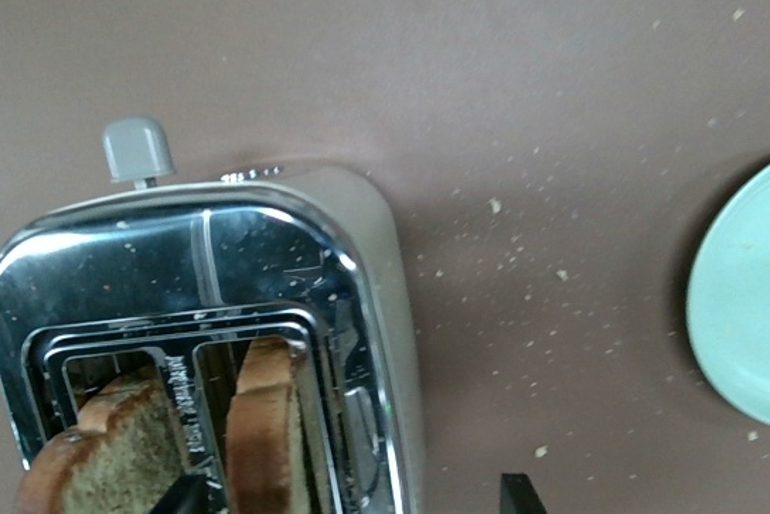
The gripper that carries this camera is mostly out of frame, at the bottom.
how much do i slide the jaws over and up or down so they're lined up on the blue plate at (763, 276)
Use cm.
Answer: Right: 25.3 cm, then up: 4.9 cm
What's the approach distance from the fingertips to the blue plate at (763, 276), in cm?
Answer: 19.4 cm
